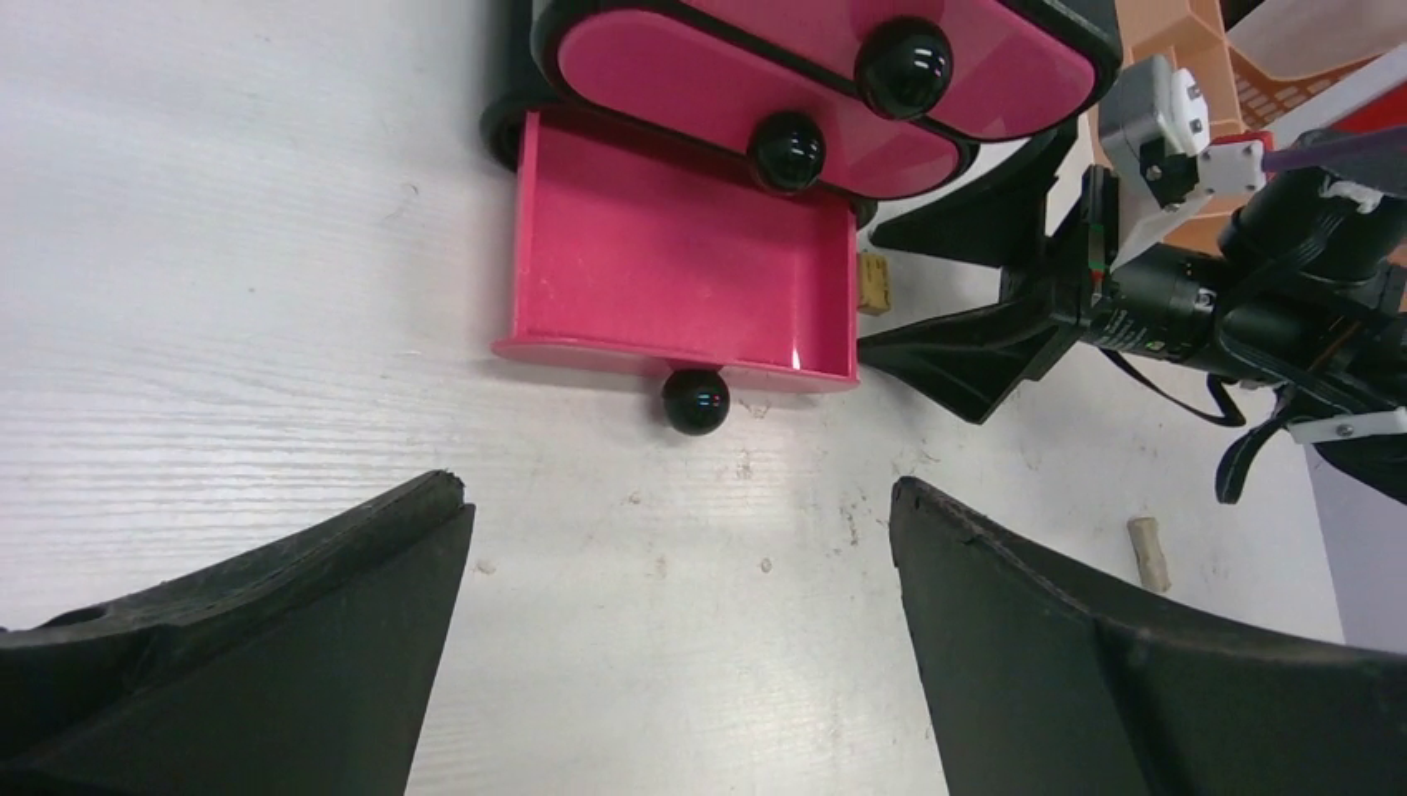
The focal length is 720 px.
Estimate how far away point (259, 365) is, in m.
0.248
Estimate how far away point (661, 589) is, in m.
0.316
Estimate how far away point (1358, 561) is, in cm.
75.1
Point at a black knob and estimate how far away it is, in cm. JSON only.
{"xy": [906, 53], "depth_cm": 21.6}
